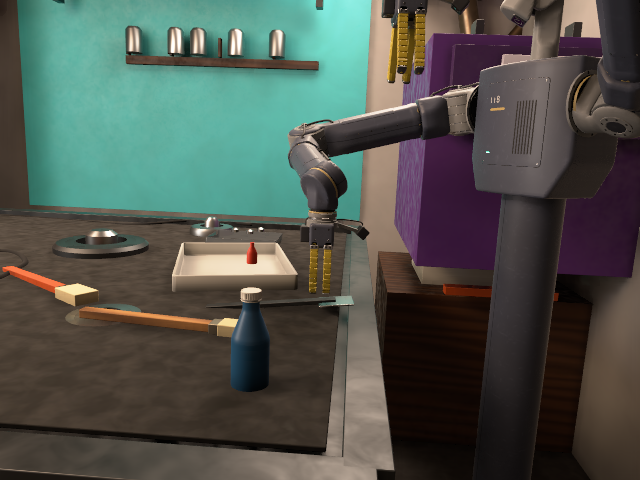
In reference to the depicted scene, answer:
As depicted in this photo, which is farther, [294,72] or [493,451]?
[294,72]

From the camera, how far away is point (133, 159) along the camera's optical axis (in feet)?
10.86

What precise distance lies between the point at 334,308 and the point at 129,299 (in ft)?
1.58

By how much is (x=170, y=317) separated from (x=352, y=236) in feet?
3.70

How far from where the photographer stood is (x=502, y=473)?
1344 mm

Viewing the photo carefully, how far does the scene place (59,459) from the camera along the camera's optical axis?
56.1cm

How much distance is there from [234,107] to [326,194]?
2312mm

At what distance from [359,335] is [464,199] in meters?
0.85

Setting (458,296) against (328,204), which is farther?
(458,296)

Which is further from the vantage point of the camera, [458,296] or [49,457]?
[458,296]

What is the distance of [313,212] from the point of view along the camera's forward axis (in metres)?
1.12

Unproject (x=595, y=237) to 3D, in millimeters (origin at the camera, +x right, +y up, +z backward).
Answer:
(892, 8, -1654)

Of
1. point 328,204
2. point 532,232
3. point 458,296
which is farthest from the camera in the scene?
point 458,296

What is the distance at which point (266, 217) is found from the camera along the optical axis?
10.968 ft

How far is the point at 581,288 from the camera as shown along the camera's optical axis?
2.02m

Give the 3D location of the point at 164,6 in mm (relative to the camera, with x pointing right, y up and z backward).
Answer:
(-953, 1431, -3128)

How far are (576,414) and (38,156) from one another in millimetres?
3385

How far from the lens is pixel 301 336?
1.01 meters

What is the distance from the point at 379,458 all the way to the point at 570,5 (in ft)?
7.77

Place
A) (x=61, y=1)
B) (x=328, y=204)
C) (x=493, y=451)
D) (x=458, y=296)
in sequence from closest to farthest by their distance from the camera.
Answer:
(x=328, y=204) < (x=493, y=451) < (x=458, y=296) < (x=61, y=1)

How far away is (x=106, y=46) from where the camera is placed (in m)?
3.19

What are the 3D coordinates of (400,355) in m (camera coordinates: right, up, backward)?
(0.317, -0.455, -2.010)

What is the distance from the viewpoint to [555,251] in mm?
1247
